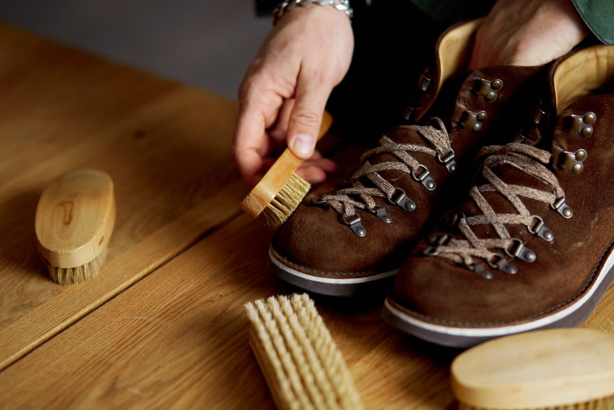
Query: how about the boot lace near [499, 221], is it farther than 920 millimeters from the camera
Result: No.
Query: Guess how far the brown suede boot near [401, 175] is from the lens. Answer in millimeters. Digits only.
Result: 702
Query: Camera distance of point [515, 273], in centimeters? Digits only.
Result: 62.5
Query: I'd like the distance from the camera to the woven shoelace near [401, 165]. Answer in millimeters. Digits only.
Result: 703
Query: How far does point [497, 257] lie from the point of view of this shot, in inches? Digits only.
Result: 24.9
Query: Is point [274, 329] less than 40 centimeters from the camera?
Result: No.
